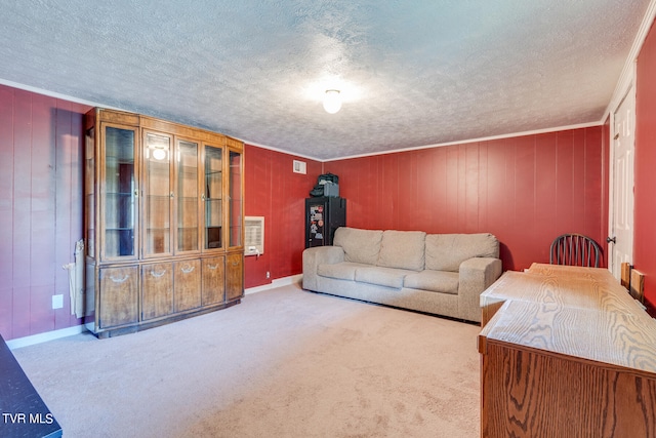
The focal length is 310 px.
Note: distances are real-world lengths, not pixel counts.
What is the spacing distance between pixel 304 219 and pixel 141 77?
139 inches

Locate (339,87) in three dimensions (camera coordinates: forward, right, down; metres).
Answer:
(2.62, 0.10, -1.12)

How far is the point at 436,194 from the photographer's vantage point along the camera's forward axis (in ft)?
15.3

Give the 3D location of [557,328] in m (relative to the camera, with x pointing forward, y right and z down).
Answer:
(0.97, 0.72, 0.34)

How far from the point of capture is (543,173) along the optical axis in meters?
3.88

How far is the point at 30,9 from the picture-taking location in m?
1.65

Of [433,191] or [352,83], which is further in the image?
[433,191]

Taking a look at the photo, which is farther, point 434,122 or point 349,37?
point 434,122

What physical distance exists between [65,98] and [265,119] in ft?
6.18

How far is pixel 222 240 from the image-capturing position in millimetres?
3838

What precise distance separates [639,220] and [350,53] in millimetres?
2059

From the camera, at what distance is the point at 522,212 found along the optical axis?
4.04 metres

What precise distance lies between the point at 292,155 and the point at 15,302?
12.6ft

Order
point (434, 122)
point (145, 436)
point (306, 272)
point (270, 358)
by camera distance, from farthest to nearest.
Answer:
point (306, 272) > point (434, 122) > point (270, 358) > point (145, 436)

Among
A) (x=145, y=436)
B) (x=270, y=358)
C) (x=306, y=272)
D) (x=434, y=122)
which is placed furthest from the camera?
(x=306, y=272)

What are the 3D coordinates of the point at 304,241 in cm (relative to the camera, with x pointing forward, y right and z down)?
(563, -42, 41)

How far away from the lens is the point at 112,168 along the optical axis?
3.04 m

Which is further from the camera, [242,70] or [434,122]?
[434,122]

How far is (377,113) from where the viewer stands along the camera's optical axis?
10.8 feet

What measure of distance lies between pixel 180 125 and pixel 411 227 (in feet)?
11.6

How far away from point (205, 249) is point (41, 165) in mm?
1668

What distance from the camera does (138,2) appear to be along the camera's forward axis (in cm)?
160

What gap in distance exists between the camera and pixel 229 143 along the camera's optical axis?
3.89 m
